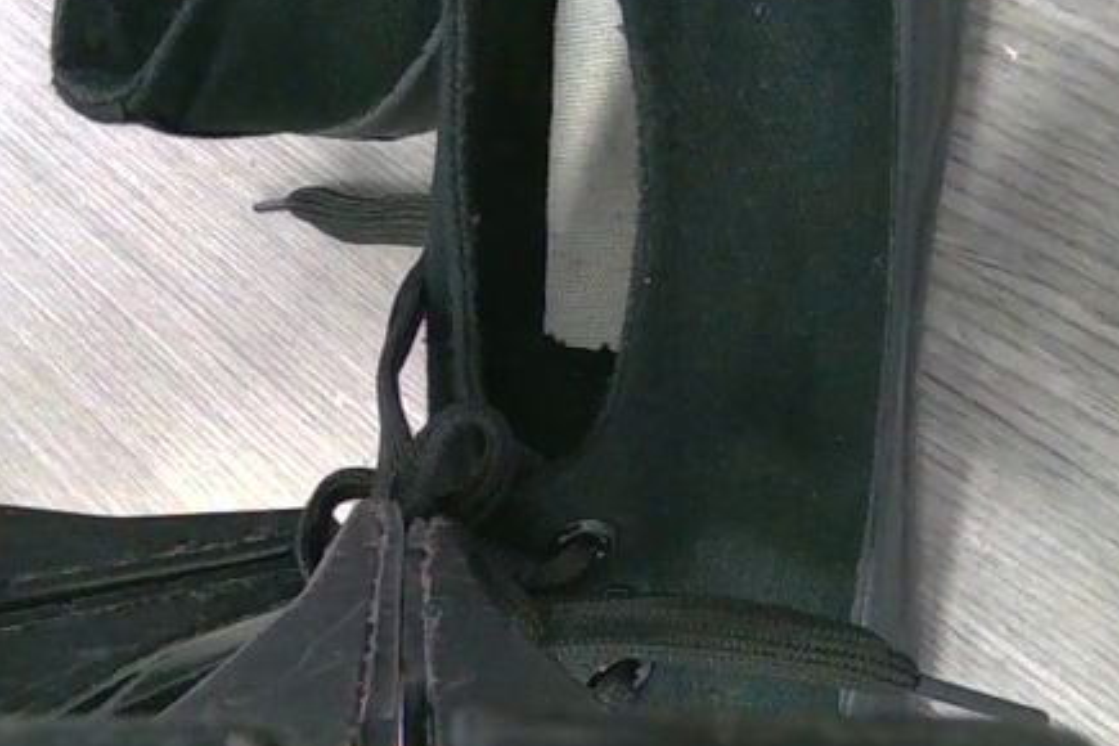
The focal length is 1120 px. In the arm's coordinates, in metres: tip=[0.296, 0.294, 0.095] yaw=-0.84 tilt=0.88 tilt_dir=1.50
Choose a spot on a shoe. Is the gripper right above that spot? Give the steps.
Shoe: pixel (675, 469)
Going straight down, the gripper lands at: (692, 392)
Offset right in the picture ≈ 0.023 m
Offset up in the picture ≈ 0.005 m, after correcting for the viewing angle (in raw pixels, the point is below the landing spot)
Picture right, in the arm's axes = (cos(yaw), sin(yaw)) = (cos(-0.84), sin(-0.84)) = (0.667, -0.745)
Picture up, in the arm's axes = (-sin(yaw), cos(yaw)) = (0.745, 0.667)
Move = offset right × picture right + offset up × picture up = 0.023 × (0.667, -0.745) + 0.005 × (0.745, 0.667) = (0.019, -0.014) m
New position = tip + move = (0.296, 0.294) + (0.019, -0.014) = (0.315, 0.280) m
Length of the move = √(0.019² + (-0.014)²) = 0.024 m
Lined up (within 0.02 m)? 0.024 ≥ 0.02, so no
